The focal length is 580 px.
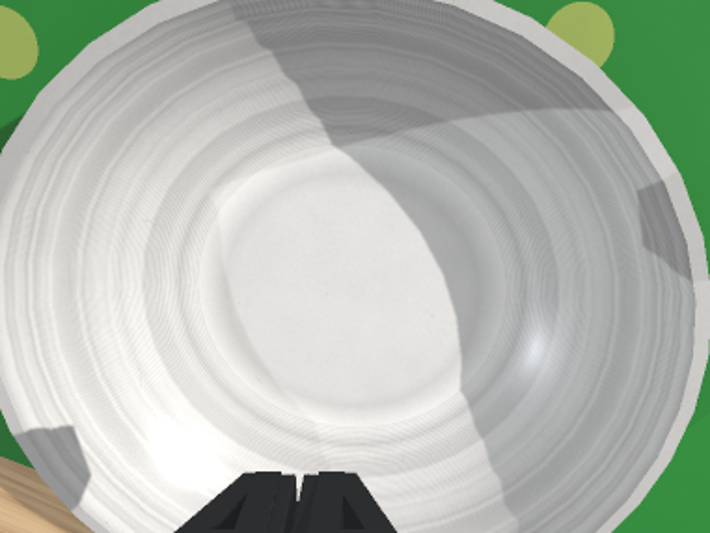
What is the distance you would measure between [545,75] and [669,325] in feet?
0.189

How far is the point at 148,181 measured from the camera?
135 millimetres

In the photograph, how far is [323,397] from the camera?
165mm

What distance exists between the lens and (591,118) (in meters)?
0.106

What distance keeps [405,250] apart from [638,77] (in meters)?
0.068

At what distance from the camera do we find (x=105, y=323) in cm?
14.5

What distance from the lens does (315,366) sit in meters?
0.161

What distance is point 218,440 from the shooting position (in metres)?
0.161

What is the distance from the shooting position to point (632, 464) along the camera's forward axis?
0.418 ft

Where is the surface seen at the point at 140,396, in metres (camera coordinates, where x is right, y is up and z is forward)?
(-0.055, -0.033, 0.153)

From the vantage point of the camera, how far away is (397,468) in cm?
16.3

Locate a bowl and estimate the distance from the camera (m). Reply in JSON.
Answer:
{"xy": [345, 273], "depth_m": 0.151}

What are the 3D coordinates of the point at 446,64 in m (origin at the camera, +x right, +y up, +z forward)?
(0.018, 0.040, 0.114)

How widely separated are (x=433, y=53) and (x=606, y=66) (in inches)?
1.86
